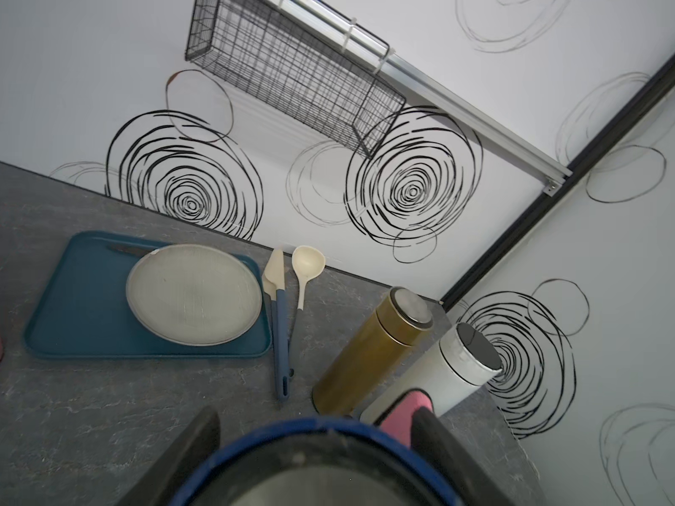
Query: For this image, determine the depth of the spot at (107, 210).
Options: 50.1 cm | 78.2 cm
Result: 50.1 cm
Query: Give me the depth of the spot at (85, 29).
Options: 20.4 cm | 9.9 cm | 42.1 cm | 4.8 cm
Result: 42.1 cm
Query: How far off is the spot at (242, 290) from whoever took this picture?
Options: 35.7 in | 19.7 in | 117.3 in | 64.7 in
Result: 19.7 in
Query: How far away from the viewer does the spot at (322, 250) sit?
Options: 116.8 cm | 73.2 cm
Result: 73.2 cm
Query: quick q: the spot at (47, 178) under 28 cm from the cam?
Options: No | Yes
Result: No
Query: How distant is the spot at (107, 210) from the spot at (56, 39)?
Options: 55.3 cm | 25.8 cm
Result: 25.8 cm
